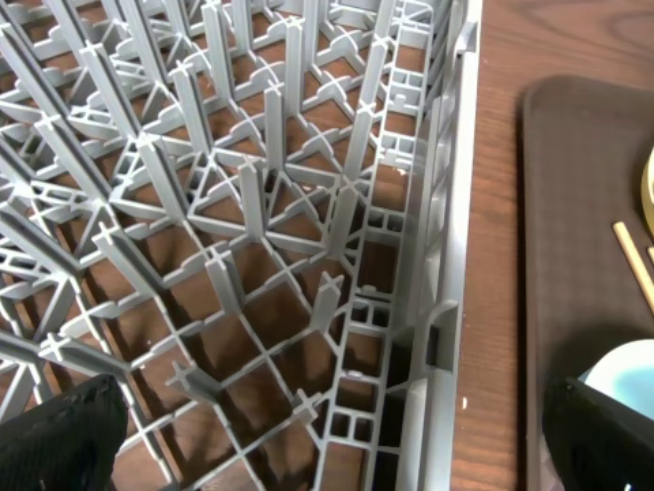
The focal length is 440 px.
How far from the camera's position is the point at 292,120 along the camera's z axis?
13.33 inches

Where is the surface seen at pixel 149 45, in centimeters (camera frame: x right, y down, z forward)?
(-12.2, -13.7, 30.4)

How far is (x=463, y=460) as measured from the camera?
261 mm

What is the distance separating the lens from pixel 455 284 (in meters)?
0.199

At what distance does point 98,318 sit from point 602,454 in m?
0.268

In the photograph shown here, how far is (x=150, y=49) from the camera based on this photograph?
306mm

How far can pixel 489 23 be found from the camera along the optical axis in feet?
1.380

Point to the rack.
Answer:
(233, 205)

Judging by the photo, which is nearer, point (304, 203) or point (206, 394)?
point (206, 394)

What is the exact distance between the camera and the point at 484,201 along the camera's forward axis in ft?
1.105

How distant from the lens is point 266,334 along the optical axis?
10.85 inches

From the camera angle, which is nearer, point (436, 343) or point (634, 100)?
point (436, 343)

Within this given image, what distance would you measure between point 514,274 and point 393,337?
0.111m

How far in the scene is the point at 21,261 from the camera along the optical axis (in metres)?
0.275

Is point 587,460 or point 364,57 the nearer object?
point 587,460

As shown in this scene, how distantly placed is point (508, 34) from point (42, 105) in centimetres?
39.7

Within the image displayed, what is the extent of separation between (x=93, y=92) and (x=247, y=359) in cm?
23.8

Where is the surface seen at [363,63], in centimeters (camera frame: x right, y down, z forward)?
(2.9, -14.8, 35.9)
